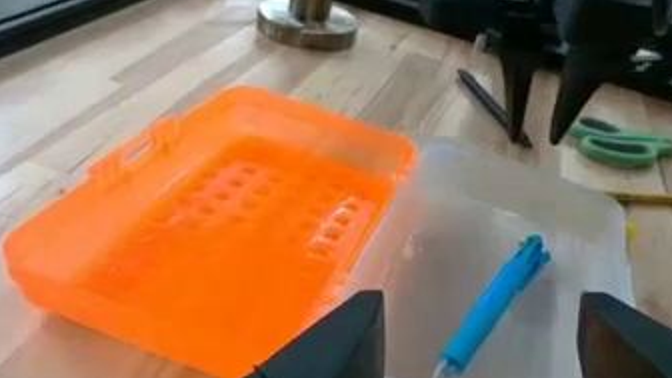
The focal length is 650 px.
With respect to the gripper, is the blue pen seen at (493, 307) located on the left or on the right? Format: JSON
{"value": "right"}
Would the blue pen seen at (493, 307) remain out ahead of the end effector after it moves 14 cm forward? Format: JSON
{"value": true}
